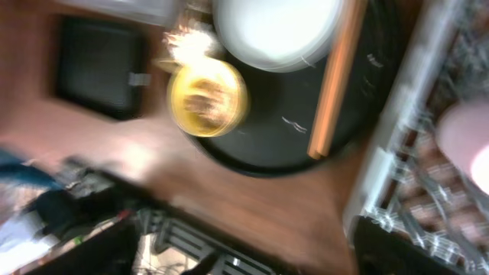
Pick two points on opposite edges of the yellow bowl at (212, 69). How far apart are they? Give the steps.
Real size: about 12.5 cm
Opposite edges: (193, 62), (222, 133)
Apparent size = sqrt((222 - 193)^2 + (133 - 62)^2) = 77 px
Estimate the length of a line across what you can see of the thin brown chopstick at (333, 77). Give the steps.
Real size: about 3.1 cm
Opposite edges: (324, 75), (346, 80)
Apparent size = sqrt((346 - 324)^2 + (80 - 75)^2) = 23 px
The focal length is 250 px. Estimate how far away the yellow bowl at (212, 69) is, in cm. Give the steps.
Distance = focal length * real size / apparent size = 250 * 12.5 / 77 = 40.6 cm
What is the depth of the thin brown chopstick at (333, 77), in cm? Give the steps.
Distance = focal length * real size / apparent size = 250 * 3.1 / 23 = 33.7 cm
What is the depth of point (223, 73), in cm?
38.7
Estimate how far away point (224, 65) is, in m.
0.378
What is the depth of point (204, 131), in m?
0.407
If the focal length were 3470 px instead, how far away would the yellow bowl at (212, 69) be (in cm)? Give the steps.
Distance = focal length * real size / apparent size = 3470 * 12.5 / 77 = 563.3 cm
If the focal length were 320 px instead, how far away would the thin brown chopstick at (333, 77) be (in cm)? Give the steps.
Distance = focal length * real size / apparent size = 320 * 3.1 / 23 = 43.1 cm
